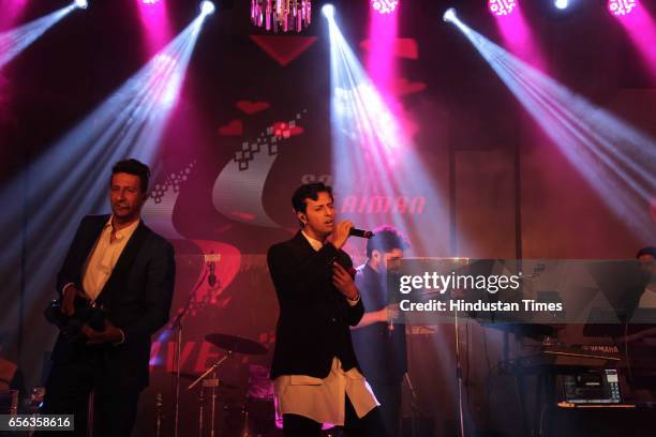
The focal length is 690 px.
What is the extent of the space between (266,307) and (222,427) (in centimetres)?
132

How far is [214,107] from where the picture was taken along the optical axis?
7.70 meters

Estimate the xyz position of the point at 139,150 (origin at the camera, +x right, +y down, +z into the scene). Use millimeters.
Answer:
(-2074, -751, 7602)

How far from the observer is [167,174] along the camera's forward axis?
7.58 metres

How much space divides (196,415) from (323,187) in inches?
177

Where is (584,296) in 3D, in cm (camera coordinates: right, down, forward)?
(196, 59, 527)

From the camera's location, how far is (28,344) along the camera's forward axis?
727 centimetres

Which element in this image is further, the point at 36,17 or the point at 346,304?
the point at 36,17

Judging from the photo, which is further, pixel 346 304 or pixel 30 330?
pixel 30 330

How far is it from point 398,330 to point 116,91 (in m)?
4.37

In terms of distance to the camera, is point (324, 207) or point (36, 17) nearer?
point (324, 207)

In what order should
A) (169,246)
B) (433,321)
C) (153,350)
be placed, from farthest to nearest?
(153,350), (433,321), (169,246)

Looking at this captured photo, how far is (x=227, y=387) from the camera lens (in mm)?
6555

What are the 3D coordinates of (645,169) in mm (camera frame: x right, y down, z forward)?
(3618, -555, 7848)

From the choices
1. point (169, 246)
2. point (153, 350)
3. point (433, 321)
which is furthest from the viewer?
point (153, 350)

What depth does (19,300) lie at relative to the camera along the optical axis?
7.38 meters

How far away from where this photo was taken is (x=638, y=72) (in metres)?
7.85

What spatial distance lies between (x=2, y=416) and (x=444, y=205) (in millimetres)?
5230

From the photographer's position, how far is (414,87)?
25.7 ft

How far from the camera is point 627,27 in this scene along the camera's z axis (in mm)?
7863

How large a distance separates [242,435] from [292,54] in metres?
4.18

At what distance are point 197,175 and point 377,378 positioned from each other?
3476 millimetres

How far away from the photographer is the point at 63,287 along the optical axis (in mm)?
3031
